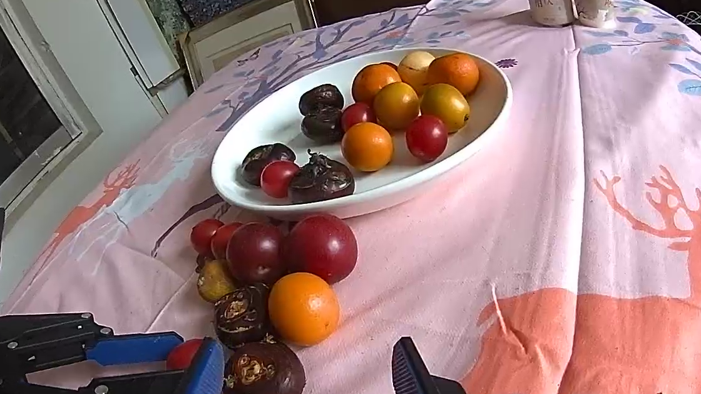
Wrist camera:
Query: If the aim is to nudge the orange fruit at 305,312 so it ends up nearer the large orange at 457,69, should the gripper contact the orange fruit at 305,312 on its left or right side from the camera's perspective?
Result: left
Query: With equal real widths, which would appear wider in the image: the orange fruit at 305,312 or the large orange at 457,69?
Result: the orange fruit
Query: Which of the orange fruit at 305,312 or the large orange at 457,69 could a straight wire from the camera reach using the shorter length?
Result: the orange fruit
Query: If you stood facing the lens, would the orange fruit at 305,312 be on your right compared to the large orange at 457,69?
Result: yes
